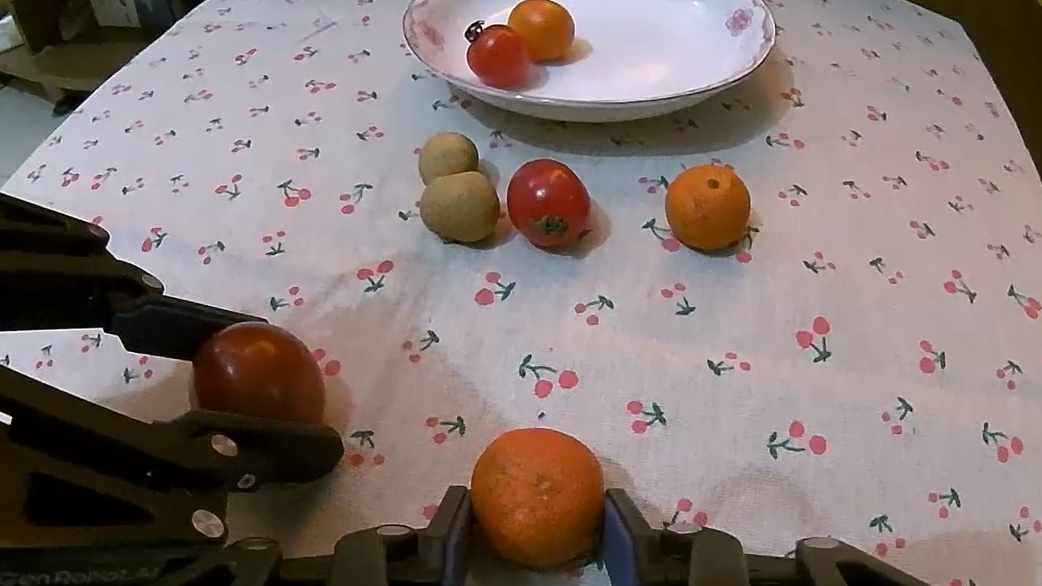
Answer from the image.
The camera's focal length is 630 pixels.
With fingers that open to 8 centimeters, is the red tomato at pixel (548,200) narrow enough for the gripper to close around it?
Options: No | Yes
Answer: Yes
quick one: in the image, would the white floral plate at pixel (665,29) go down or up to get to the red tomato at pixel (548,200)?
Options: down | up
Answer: down
